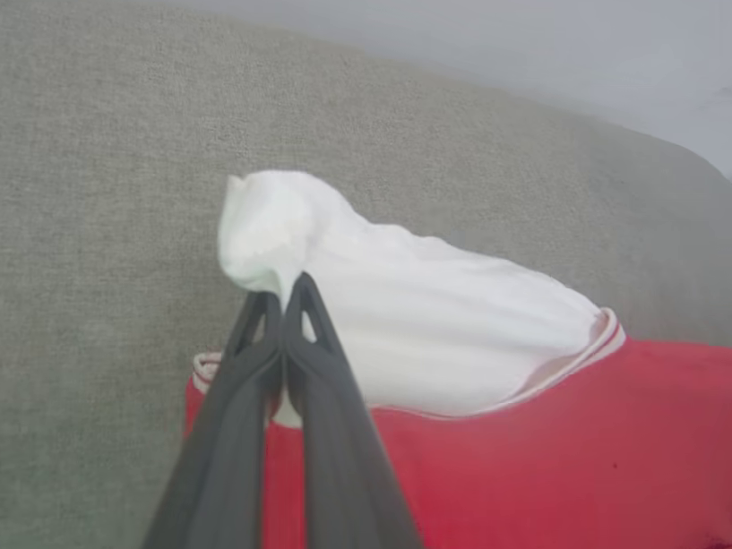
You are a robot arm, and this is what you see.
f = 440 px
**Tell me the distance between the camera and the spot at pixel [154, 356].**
That's 6.7 inches.

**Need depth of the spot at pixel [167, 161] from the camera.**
8.2 inches.

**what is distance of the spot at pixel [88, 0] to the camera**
Looks like 9.1 inches.

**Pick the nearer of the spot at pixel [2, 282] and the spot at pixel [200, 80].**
It looks like the spot at pixel [2, 282] is nearer.

